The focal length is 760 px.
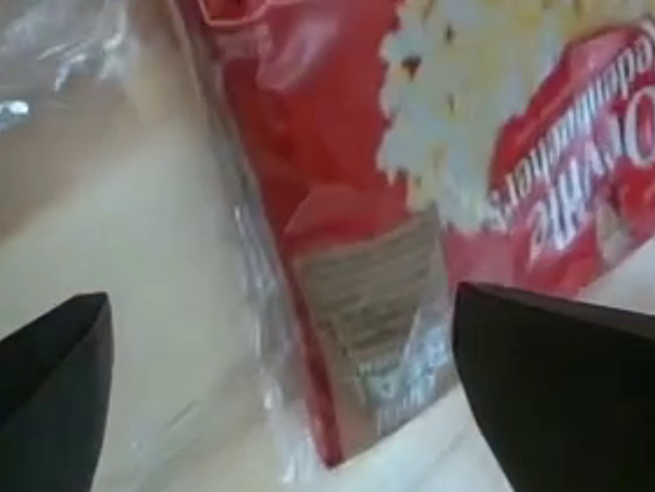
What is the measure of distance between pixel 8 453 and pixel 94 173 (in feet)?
0.152

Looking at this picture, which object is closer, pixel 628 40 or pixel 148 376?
pixel 148 376

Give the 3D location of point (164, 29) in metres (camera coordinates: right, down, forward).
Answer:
(-0.024, -0.032, 0.109)

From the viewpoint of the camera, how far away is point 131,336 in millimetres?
114

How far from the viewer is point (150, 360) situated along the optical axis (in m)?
0.117

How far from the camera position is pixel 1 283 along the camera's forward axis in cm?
9.9

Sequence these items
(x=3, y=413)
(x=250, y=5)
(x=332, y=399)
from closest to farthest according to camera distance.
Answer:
1. (x=3, y=413)
2. (x=250, y=5)
3. (x=332, y=399)

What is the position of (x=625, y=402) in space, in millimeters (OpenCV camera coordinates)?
(26, 14, 73)

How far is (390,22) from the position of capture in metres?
0.123

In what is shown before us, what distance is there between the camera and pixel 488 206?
0.489ft

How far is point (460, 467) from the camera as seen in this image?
0.171 meters

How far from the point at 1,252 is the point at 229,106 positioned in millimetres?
39

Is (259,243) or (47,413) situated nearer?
(47,413)

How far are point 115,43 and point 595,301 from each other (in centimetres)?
13.9

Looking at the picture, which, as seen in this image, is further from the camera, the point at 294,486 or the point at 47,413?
the point at 294,486

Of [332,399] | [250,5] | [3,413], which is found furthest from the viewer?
[332,399]

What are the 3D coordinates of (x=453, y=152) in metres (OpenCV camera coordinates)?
(0.022, -0.017, 0.139)

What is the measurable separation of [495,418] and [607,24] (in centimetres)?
9.6

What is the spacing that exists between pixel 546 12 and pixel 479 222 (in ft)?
0.137

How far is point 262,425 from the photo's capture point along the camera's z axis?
13.3 centimetres

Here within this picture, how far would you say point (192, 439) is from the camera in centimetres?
12.4

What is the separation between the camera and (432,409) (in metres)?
0.161
